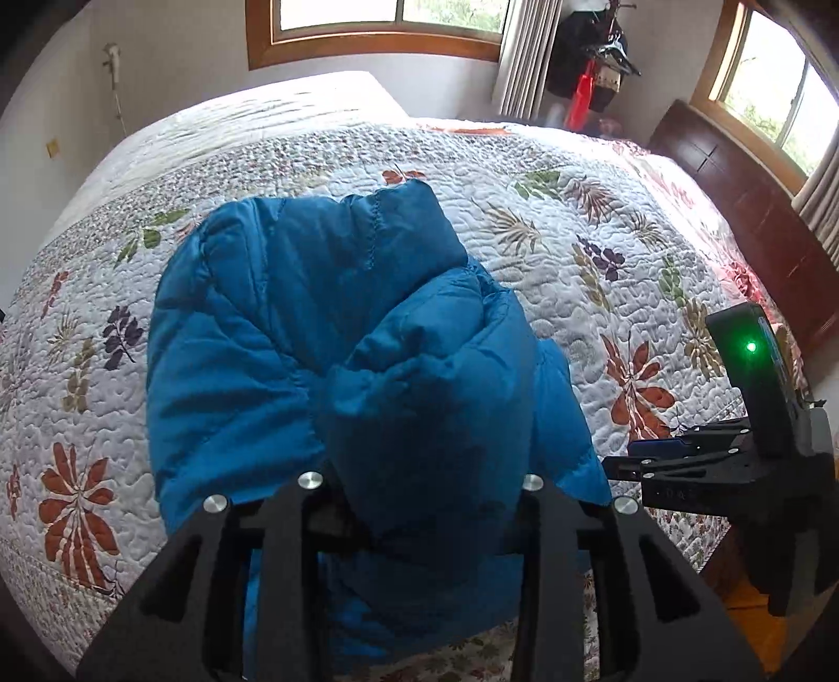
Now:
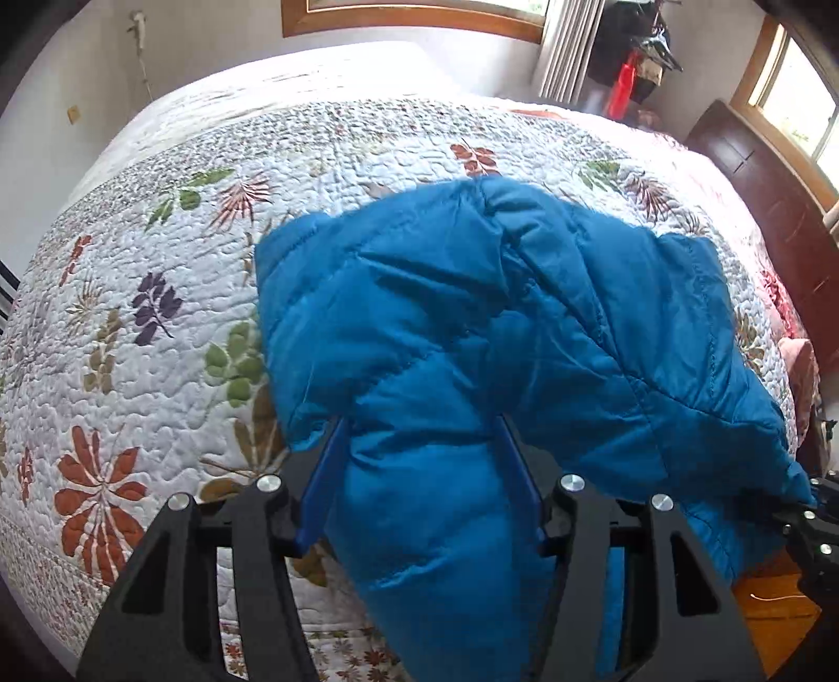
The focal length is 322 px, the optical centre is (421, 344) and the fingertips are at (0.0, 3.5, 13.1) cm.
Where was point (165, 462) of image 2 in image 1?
[128, 470]
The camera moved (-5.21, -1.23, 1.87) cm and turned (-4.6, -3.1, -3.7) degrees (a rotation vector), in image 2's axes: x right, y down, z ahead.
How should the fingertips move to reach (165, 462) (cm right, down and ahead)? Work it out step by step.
In image 1: (128, 470)
Lens distortion: too large to triangulate
Depth by eye ~ 16.7 cm
Right of the camera ~ -18.6 cm
Down from the camera ~ 8.6 cm
Offset = (right, down, depth) - fingertips = (-18.6, 8.6, 16.7) - (0.0, 3.5, 13.1) = (-18.6, 5.1, 3.6) cm
Would the fingertips close on that exact spot? no
